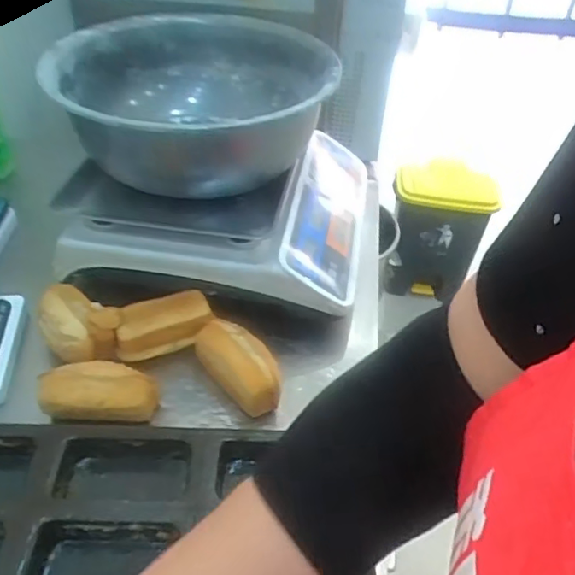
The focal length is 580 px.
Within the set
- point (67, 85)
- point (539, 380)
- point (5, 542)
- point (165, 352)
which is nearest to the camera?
point (539, 380)

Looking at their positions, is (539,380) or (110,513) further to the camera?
(110,513)

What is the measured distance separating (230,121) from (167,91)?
9.9 centimetres

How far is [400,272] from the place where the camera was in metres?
2.032

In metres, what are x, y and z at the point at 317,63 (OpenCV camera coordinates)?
(0.038, -0.286, 0.743)

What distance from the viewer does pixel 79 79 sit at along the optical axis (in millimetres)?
708

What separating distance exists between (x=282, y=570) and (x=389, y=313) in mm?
1859

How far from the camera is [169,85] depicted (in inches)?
31.91

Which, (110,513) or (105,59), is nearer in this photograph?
(110,513)

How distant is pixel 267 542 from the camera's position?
0.282 metres

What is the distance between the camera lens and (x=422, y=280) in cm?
205.4

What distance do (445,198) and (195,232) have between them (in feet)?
4.311

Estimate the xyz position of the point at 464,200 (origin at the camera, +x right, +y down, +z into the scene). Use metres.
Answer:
(0.546, -0.269, 1.793)

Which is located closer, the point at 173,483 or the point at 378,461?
the point at 378,461

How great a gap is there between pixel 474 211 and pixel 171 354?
1457 millimetres

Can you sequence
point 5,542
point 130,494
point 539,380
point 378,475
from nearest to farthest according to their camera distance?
point 539,380
point 378,475
point 5,542
point 130,494

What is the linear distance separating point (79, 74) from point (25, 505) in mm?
498

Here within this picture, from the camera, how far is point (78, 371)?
531 mm

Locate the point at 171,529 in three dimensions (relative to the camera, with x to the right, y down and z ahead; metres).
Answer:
(-0.091, 0.189, 0.453)

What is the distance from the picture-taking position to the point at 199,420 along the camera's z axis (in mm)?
565

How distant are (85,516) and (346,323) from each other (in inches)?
12.75

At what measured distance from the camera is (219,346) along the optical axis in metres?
0.562

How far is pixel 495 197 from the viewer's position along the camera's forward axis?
70.36 inches
